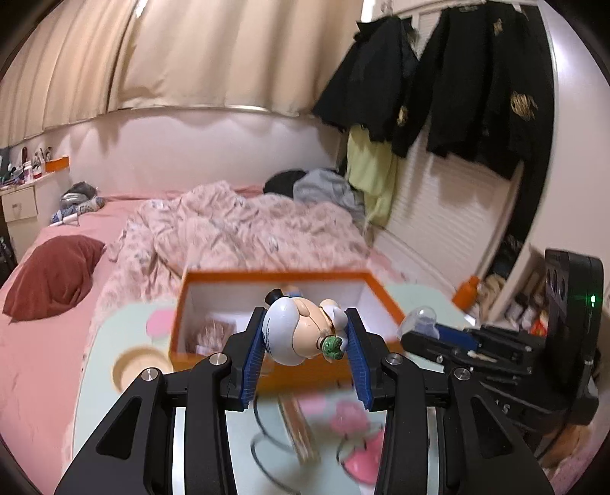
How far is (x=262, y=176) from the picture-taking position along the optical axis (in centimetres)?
143.3

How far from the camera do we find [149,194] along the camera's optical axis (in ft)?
3.913

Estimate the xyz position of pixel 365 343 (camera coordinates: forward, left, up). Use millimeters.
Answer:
(90, -25, -37)

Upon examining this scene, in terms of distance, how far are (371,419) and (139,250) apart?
0.770 m

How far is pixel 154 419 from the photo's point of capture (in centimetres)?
4.6

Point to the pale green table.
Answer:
[94,399]

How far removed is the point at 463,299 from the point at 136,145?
1784 millimetres

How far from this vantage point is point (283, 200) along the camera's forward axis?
4.111 ft

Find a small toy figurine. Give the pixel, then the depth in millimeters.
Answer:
(297, 331), 102 millimeters

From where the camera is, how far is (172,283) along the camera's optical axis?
2.108 ft

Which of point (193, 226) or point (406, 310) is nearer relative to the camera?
point (406, 310)

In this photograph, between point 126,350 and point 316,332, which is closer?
point 316,332

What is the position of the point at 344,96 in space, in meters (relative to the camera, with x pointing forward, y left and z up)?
(1.052, -0.224, 0.861)

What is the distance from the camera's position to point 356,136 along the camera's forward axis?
1.086m

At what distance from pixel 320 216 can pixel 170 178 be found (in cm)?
93.8

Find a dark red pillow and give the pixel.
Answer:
(54, 278)

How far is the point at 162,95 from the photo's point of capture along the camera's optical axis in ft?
3.030

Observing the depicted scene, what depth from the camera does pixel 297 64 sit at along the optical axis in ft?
3.466

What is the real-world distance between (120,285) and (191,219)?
0.288 m

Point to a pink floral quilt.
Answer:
(236,232)

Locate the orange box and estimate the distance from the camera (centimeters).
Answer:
(292, 379), 19.7 centimeters

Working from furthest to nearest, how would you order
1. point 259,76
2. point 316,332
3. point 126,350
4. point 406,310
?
point 259,76 > point 406,310 > point 126,350 > point 316,332
